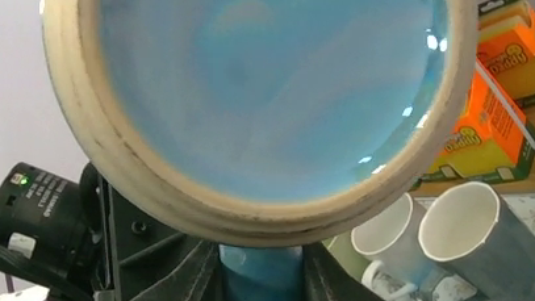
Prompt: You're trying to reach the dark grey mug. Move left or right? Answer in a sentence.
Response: With respect to the fingers, the dark grey mug is located on the right.

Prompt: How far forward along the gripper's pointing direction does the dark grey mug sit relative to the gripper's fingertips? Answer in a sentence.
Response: The axial distance from the jaws to the dark grey mug is 18.4 cm.

